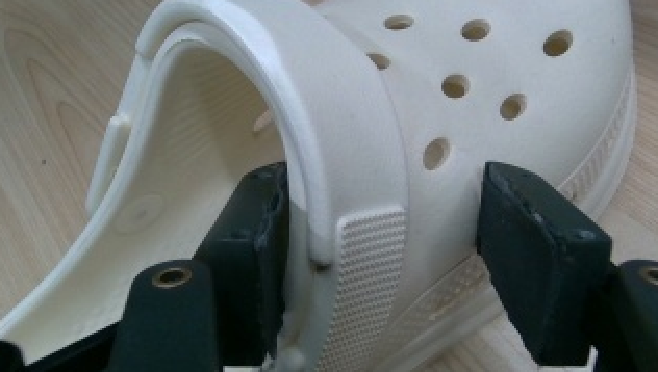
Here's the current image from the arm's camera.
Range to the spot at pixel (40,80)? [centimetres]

26.2

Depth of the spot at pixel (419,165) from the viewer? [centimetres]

9.0

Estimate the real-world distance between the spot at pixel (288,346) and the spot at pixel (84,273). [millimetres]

121

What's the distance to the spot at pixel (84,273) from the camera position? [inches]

6.7

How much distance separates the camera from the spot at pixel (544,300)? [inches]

2.8

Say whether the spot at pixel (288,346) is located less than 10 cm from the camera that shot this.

Yes.

